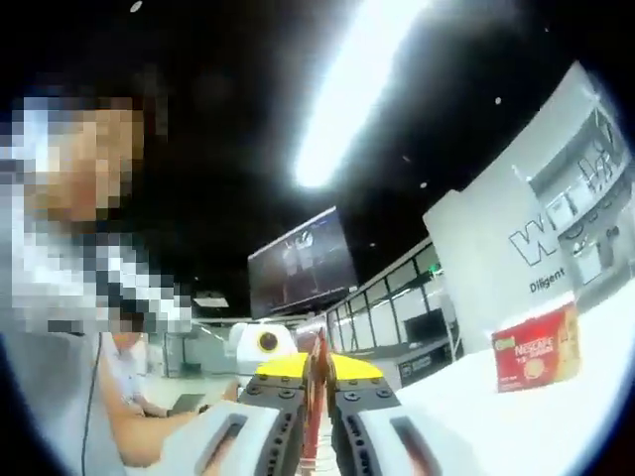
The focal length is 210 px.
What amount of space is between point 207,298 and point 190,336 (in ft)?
4.14

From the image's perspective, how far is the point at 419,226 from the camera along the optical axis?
3.23m

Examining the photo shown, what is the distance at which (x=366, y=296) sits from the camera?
5341 mm

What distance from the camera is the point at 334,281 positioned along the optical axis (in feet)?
2.50

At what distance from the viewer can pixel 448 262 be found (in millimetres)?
2472

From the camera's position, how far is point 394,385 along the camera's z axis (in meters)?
1.88

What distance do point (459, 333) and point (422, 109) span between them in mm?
2621

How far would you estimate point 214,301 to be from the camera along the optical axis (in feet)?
14.43

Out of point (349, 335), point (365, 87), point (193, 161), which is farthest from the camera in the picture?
point (349, 335)

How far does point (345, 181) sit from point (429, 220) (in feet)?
4.88

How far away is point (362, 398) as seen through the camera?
0.07 metres

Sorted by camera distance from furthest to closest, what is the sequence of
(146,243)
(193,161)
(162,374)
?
(162,374)
(146,243)
(193,161)

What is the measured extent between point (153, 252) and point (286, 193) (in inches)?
101.10

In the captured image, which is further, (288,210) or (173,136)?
(288,210)

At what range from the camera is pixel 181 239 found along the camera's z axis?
267.6cm

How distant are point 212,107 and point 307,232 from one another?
1.51m

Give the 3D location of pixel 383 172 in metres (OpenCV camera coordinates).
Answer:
(0.750, -0.985, 2.209)

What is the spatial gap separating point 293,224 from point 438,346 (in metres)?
2.50

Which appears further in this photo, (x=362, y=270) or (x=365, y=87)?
(x=362, y=270)

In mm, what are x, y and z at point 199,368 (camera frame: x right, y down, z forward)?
(-2944, 2766, 4073)

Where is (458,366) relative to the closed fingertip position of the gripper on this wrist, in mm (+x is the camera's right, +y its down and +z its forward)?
(636, 450, 585)

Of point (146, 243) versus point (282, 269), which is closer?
point (282, 269)

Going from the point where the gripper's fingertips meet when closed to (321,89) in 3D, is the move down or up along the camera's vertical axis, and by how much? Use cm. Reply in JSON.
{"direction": "up", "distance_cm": 143.5}

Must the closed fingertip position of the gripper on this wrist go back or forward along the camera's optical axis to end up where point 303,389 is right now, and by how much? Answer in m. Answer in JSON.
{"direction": "back", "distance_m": 0.056}

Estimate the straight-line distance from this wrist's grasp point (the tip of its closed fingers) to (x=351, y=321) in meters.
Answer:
5.89

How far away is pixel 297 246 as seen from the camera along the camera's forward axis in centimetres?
91.9

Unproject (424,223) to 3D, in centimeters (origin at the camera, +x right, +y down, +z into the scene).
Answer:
(176.0, -55.9, 316.4)
